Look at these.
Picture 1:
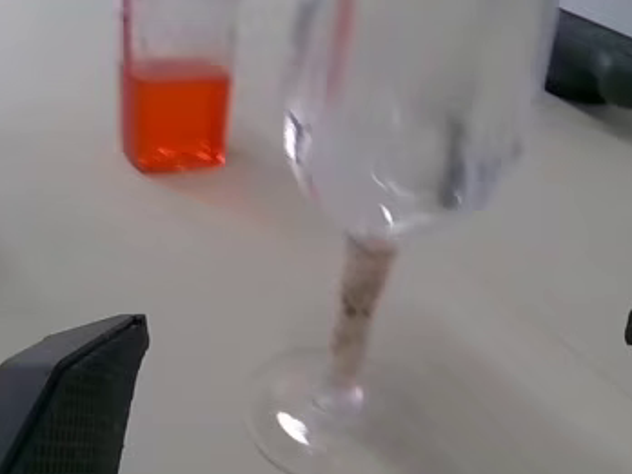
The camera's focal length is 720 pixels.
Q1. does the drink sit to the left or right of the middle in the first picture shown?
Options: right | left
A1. left

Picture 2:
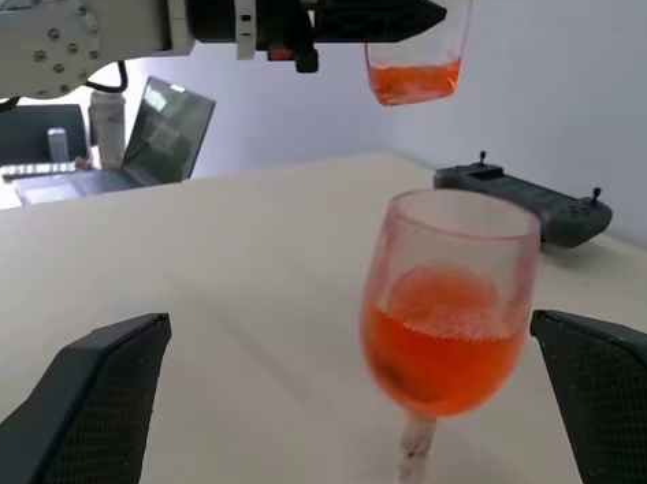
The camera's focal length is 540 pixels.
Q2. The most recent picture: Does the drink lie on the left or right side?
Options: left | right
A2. right

